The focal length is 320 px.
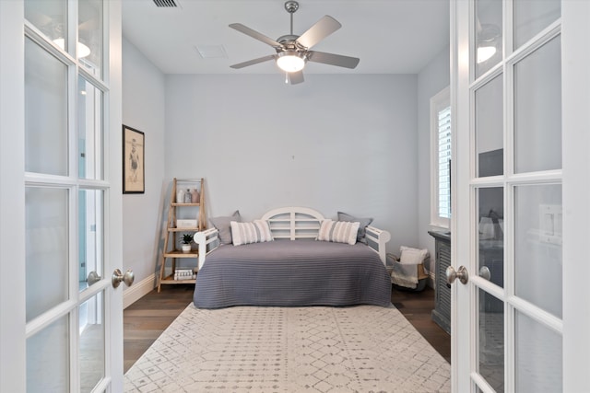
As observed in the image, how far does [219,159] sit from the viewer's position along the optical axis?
4336mm

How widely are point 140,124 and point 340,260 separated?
2.68 m

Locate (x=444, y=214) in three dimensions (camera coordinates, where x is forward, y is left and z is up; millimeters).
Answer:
(3621, -1696, -209)

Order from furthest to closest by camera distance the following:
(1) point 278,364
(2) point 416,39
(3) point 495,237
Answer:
(2) point 416,39
(1) point 278,364
(3) point 495,237

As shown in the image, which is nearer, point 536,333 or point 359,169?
point 536,333

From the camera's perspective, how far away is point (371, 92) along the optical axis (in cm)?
432

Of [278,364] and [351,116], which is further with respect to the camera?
[351,116]

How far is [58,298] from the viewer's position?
2.78 feet

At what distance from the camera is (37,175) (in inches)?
28.9

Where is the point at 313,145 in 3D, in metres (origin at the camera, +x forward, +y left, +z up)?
(4.34, -0.26, 0.69)

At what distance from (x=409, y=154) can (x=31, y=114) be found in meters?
4.20

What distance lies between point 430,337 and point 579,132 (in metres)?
2.42

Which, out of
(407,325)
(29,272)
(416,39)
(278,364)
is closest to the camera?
(29,272)

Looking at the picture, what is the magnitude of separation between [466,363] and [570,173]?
30.8 inches

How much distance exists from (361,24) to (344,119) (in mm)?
1451

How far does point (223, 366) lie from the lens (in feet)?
6.98

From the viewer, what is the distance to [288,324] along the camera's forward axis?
2.80 m

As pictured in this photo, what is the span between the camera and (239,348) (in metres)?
2.38

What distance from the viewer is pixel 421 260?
12.5ft

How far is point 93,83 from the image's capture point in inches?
40.4

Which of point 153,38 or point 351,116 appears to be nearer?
point 153,38

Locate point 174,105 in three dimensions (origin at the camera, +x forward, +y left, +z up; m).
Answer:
(4.30, 1.62, 1.23)

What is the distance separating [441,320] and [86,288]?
8.86 ft
